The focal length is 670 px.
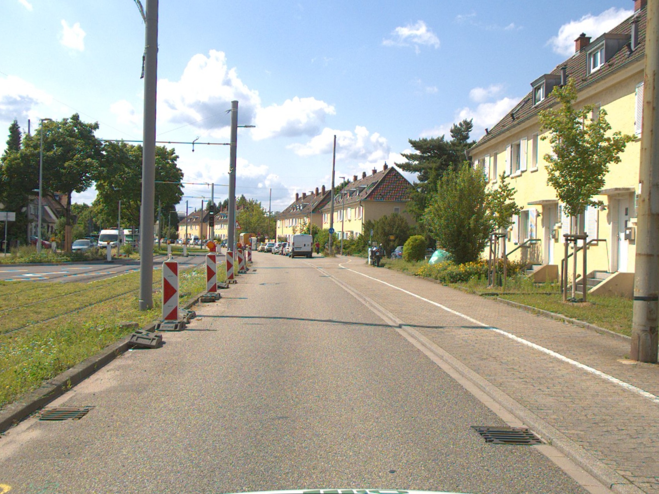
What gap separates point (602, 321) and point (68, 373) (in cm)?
971

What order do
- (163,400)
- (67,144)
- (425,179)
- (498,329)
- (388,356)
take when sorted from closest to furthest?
1. (163,400)
2. (388,356)
3. (498,329)
4. (67,144)
5. (425,179)

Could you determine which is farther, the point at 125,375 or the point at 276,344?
the point at 276,344

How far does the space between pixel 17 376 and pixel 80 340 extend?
2199 millimetres

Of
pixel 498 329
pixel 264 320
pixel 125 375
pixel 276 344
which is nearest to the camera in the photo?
pixel 125 375

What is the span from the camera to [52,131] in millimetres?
46999

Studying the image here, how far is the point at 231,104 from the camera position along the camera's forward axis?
4176 cm

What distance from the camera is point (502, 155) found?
103ft

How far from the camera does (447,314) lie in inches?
567

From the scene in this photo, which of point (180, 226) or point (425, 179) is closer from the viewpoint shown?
point (180, 226)

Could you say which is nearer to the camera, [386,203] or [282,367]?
[282,367]

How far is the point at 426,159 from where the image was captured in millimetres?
74474

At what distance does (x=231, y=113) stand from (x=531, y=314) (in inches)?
1211

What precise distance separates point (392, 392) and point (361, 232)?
2780 inches

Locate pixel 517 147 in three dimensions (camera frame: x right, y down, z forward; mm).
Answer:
(8401, -4232, 29905)

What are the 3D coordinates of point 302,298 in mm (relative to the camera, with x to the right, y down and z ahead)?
(-726, 1317, 17959)

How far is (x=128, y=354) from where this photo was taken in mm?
9214

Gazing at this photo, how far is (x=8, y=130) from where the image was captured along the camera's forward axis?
200 ft

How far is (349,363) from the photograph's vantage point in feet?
28.1

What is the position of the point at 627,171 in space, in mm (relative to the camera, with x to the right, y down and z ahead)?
(8597, -2083, 19321)

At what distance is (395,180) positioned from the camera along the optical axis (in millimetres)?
78827

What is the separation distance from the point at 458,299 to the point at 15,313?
10.9 metres

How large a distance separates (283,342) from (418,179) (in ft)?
219
